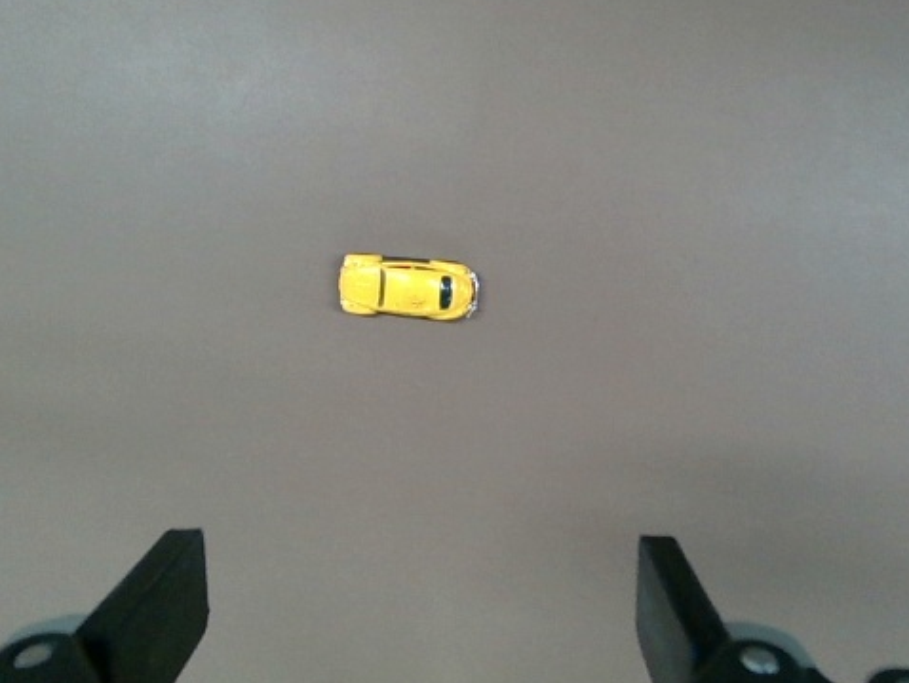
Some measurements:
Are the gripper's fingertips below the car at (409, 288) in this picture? yes
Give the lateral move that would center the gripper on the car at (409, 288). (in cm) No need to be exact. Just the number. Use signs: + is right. -4
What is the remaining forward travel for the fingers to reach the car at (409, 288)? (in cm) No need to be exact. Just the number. 40
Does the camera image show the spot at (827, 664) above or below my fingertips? below
